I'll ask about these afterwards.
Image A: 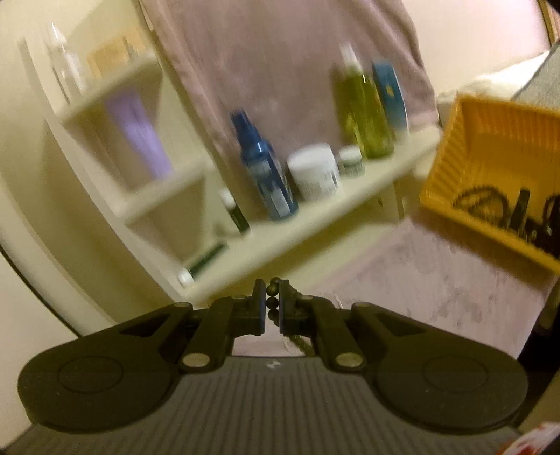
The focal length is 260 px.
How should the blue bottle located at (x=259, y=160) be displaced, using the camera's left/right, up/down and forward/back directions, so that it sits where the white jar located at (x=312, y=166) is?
63 mm right; 3 mm down; 18 mm forward.

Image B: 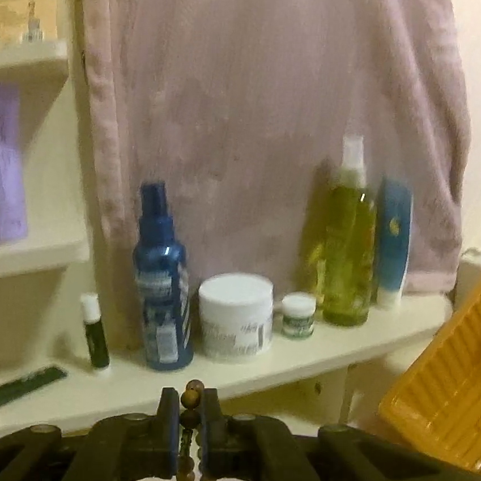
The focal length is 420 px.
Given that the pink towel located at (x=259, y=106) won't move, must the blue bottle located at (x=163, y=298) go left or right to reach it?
Right.

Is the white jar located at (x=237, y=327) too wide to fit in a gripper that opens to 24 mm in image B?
Yes.

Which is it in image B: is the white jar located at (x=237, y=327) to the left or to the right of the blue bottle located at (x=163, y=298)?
Right.

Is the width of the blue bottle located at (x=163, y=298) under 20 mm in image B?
No.

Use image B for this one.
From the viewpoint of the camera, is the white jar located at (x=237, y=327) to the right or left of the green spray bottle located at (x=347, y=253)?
Left.

